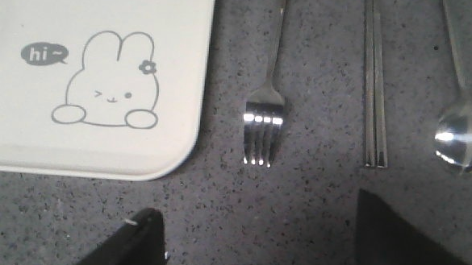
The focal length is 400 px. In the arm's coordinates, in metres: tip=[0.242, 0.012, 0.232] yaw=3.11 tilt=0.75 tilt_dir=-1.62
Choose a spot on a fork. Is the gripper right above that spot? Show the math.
Fork: pixel (263, 118)
Where the gripper would land: (263, 262)
Offset right in the picture ~ 0.002 m
Offset up in the picture ~ 0.088 m
Picture right, in the arm's axes = (cos(yaw), sin(yaw)) = (cos(3.11), sin(3.11)) = (-1.000, 0.032)
Picture up, in the arm's axes = (-sin(yaw), cos(yaw)) = (-0.032, -1.000)
Move = offset right * picture right + offset up * picture up = 0.002 * (-1.000, 0.032) + 0.088 * (-0.032, -1.000) = (-0.005, -0.088) m
Goal = tip + move = (0.242, 0.012) + (-0.005, -0.088) = (0.237, -0.076) m
Length of the move = sqrt((-0.005)**2 + (-0.088)**2) = 0.088 m
Lined up (within 0.02 m)? 0.088 >= 0.02, so no
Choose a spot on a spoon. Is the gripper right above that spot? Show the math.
Spoon: pixel (464, 134)
Where the gripper would land: (263, 262)
Offset right in the picture ~ 0.128 m
Offset up in the picture ~ 0.073 m
Picture right, in the arm's axes = (cos(yaw), sin(yaw)) = (cos(3.11), sin(3.11)) = (-1.000, 0.032)
Picture up, in the arm's axes = (-sin(yaw), cos(yaw)) = (-0.032, -1.000)
Move = offset right * picture right + offset up * picture up = 0.128 * (-1.000, 0.032) + 0.073 * (-0.032, -1.000) = (-0.130, -0.069) m
Goal = tip + move = (0.242, 0.012) + (-0.130, -0.069) = (0.112, -0.057) m
Length of the move = sqrt((-0.130)**2 + (-0.069)**2) = 0.147 m
Lined up (within 0.02 m)? 0.147 >= 0.02, so no
